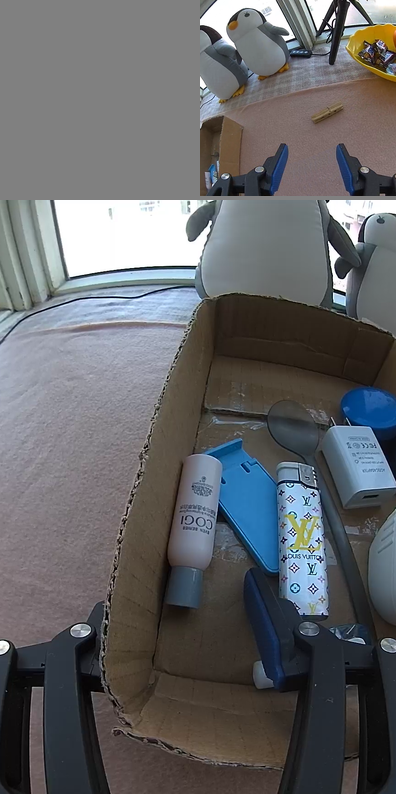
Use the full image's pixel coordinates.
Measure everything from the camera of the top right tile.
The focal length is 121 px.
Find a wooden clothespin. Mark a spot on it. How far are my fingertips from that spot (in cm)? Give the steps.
Where the fingertips would meet: pixel (312, 148), depth ≈ 12.9 cm
Wooden clothespin: pixel (327, 114), depth ≈ 21.0 cm
Forward = object depth - fingertip depth = 21.0 - 12.9 = 8.1 cm
Right of the fingertips ≈ 2.6 cm
Down from the fingertips ≈ -3.7 cm
Straight-line distance = √(forward² + right² + down²) = √(8.1² + 2.6² + (-3.7)²) = 9.3 cm
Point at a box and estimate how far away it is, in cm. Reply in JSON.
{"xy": [231, 141], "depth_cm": 22.2}
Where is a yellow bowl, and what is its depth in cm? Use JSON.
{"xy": [358, 43], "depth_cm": 23.1}
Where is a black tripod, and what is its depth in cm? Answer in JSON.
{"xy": [338, 18], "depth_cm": 18.4}
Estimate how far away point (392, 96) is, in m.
0.191
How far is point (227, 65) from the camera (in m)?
0.272
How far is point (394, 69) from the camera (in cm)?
18.8
